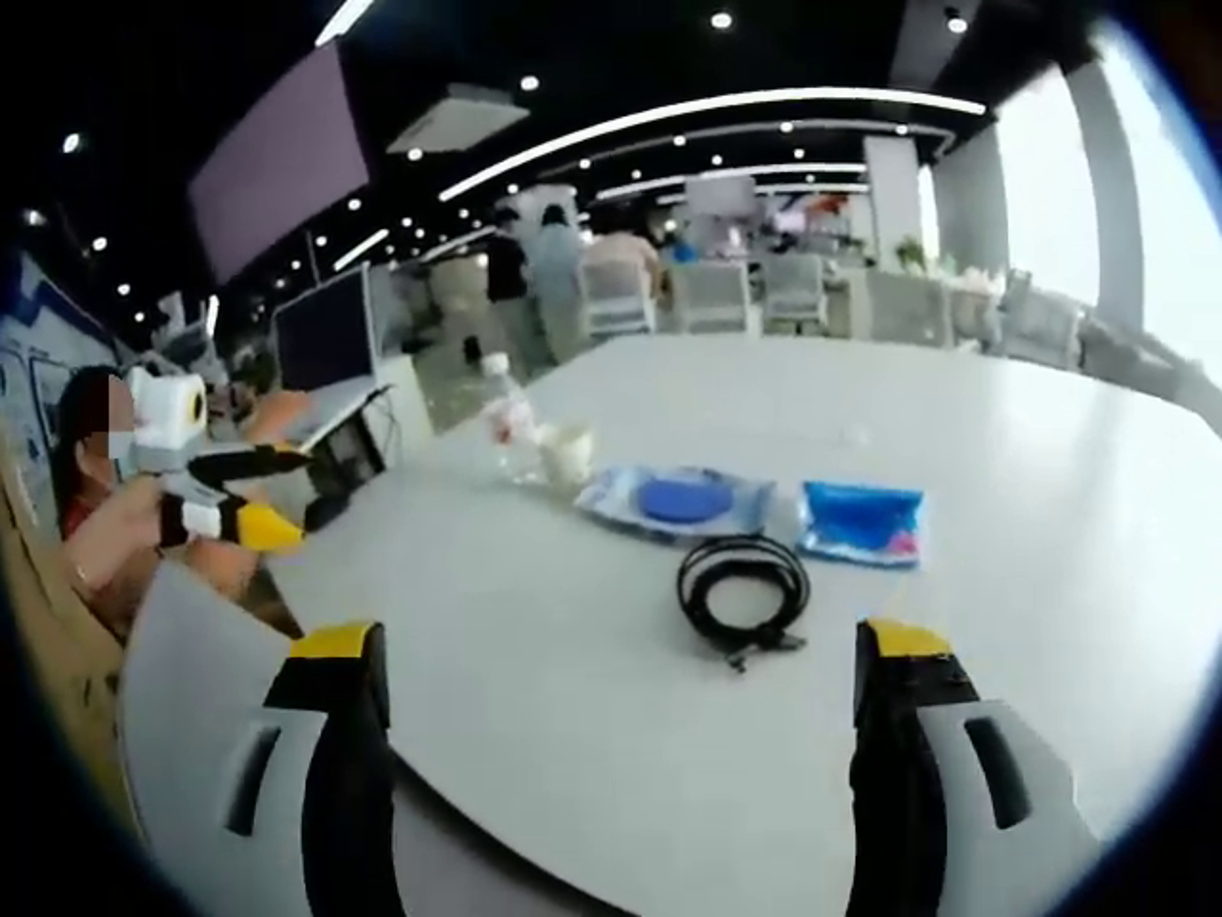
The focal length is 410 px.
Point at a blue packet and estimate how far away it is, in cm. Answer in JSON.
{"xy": [854, 524], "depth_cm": 34.2}
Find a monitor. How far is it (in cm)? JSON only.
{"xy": [325, 329], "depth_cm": 65.6}
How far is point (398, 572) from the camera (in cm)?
40.7
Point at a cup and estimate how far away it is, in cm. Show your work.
Location: (566, 478)
Edges: (566, 425), (566, 491)
Span in the image = 491 - 425 = 66 px
Real span ~ 8.5 cm
Depth = focal length * real span / span in the image = 410 * 8.5 / 66 = 52.8 cm
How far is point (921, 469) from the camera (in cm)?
41.4
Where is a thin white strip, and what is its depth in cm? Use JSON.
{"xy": [554, 148], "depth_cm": 368.2}
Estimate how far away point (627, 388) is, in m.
0.824
